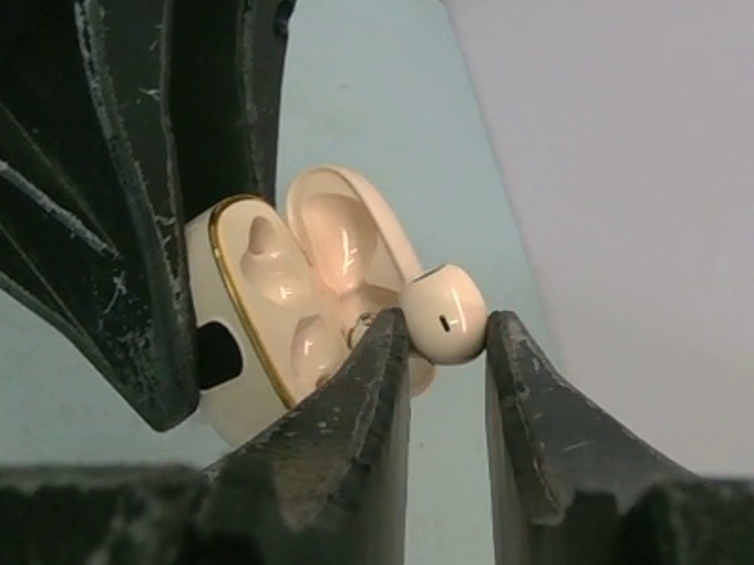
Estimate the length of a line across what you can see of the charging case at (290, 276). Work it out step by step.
Actual size ≈ 4.6 cm
Endpoints: (200, 346), (385, 204)
Size in the image = √((385 − 200)² + (346 − 204)²) = 233 px
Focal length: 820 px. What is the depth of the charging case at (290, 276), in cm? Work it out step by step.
Distance = focal length × actual size ÷ size in the image = 820 × 4.6 ÷ 233 = 16.2 cm
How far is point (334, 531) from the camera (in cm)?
5.2
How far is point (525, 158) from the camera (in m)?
0.880
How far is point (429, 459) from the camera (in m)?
0.581
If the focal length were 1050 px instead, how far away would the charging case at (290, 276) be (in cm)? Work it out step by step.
Distance = focal length × actual size ÷ size in the image = 1050 × 4.6 ÷ 233 = 20.7 cm
